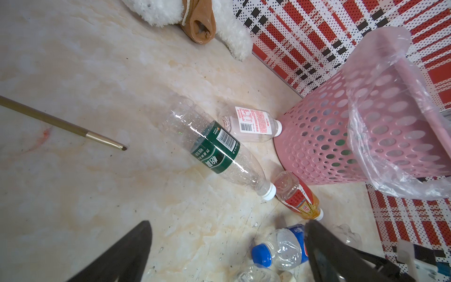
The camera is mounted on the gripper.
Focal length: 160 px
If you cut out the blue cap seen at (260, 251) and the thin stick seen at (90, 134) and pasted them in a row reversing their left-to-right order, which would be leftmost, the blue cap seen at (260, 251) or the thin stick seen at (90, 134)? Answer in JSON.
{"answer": "the blue cap"}
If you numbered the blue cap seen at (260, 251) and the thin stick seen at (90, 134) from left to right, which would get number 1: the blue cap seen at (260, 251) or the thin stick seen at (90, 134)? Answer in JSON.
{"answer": "the thin stick"}
